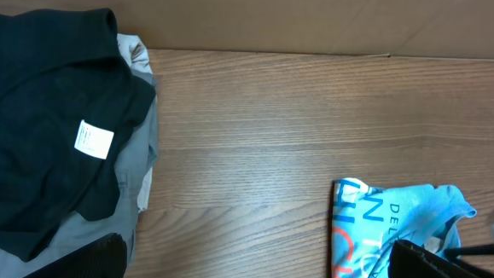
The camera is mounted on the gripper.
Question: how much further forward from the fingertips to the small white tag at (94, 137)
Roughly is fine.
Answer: 0.16 m

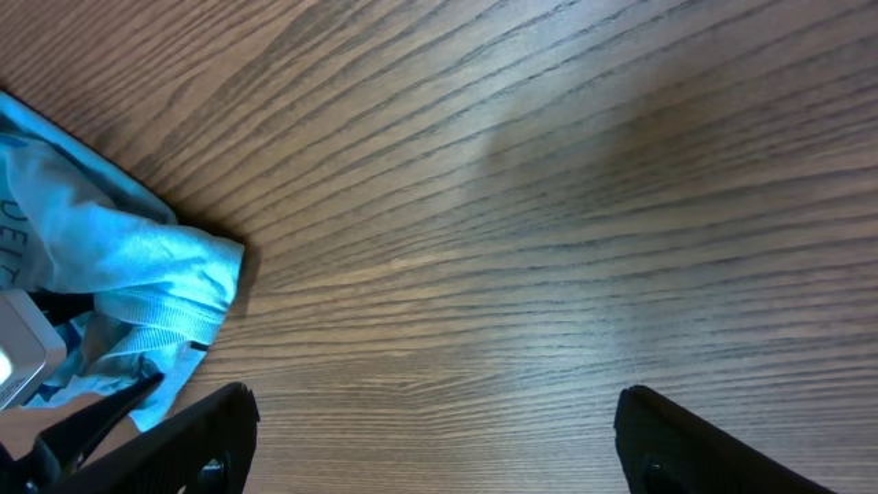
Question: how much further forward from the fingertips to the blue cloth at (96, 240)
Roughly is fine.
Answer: 0.15 m

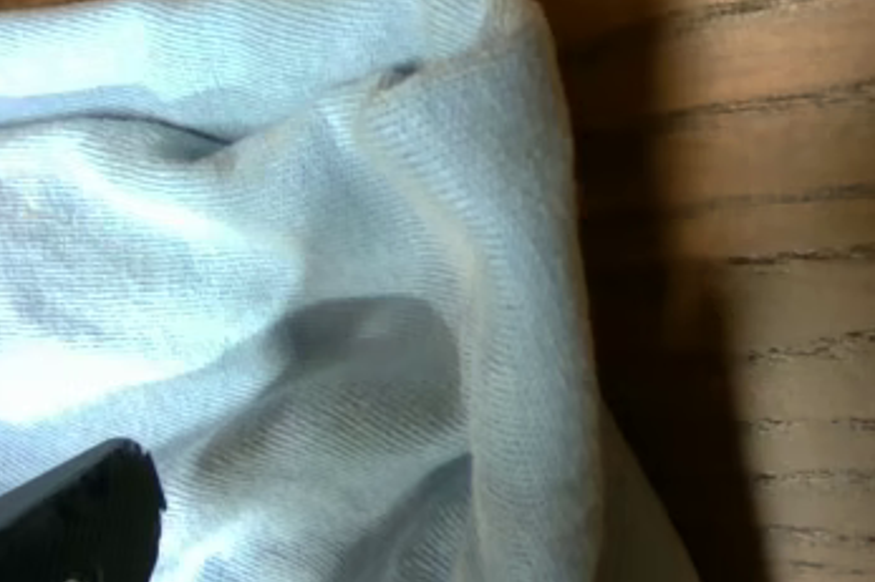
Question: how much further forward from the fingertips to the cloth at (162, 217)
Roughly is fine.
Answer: 0.03 m

